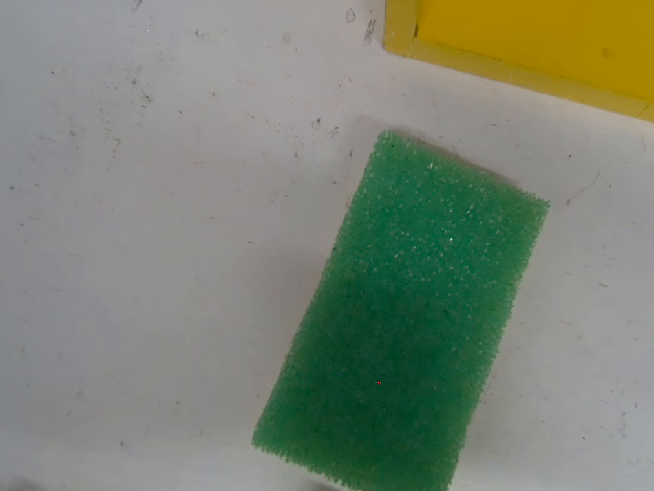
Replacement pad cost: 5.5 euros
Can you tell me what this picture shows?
A green, porous, sponge-like rectangular pad lies on a scuffed white surface, with part of a yellow object in the top right corner.

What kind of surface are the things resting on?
They are on a white surface with scuffs and dark marks.

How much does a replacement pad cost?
5.5 euros

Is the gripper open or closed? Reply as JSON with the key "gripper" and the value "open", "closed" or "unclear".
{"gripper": "unclear"}

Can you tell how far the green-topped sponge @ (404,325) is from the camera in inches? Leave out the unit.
5.8

